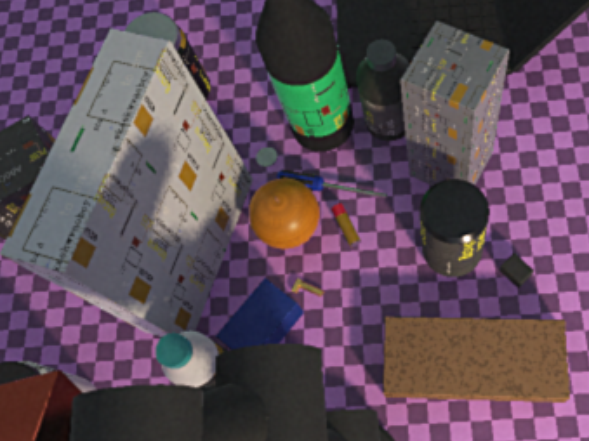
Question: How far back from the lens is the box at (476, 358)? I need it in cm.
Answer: 69.7

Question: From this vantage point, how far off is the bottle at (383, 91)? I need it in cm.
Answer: 73.9

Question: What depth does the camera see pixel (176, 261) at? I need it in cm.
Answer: 70.8

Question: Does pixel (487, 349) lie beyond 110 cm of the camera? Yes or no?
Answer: No.

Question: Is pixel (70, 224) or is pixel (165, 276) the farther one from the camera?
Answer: pixel (165, 276)

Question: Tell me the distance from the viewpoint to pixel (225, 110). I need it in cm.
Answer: 89.1

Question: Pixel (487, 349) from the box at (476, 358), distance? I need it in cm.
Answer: 1.4

